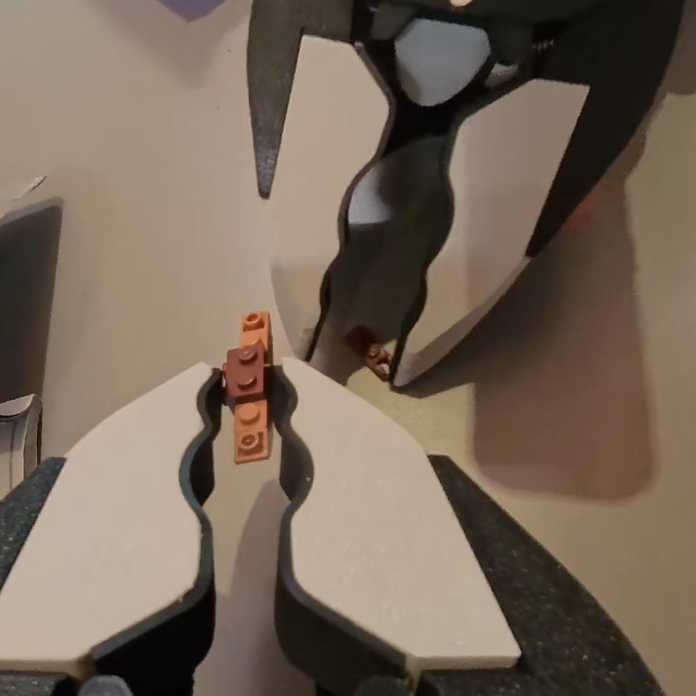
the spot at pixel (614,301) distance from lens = 20 centimetres.
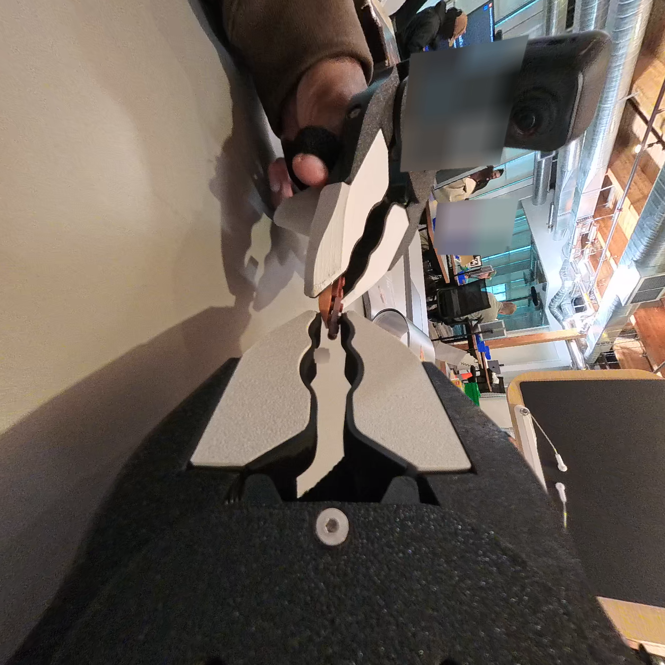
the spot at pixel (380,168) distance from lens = 15 centimetres.
